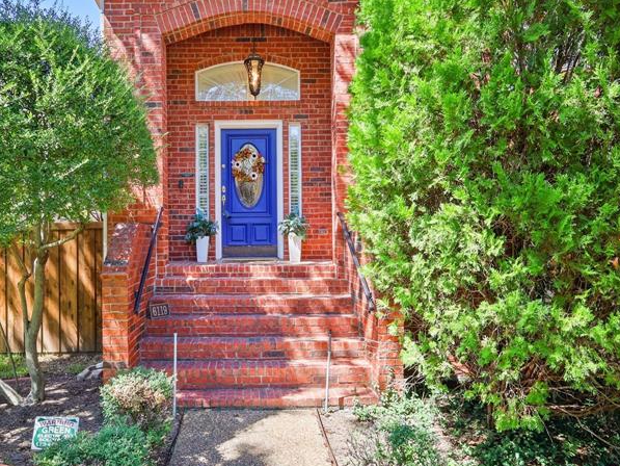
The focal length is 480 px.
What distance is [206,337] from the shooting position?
5.12 metres

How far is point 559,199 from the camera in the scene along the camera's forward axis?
280 cm

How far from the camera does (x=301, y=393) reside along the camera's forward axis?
458 cm

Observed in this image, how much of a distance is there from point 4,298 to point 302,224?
417 centimetres

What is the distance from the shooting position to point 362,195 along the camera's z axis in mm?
3720

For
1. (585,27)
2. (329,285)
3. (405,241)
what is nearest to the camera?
(585,27)

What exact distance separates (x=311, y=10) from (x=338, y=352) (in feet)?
14.7

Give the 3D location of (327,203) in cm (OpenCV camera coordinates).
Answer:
(23, -45, 753)

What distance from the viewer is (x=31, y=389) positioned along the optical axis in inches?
166

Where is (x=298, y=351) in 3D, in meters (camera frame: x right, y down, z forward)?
(-0.14, 1.22, 4.96)

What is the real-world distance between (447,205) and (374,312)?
1832 mm

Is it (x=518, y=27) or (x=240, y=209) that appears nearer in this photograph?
(x=518, y=27)

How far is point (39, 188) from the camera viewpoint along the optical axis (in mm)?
3647

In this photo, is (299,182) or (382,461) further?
(299,182)

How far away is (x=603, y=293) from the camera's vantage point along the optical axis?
287 cm

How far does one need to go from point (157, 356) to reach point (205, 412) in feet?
3.08

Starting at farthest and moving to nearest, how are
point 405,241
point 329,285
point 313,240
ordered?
point 313,240 → point 329,285 → point 405,241

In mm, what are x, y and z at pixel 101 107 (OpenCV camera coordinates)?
(-1832, -1093, 3999)

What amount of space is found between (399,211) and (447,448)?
183cm

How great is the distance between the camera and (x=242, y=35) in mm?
7327

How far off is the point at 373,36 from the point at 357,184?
45.0 inches

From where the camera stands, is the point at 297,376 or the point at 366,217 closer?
the point at 366,217

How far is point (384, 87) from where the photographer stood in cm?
369
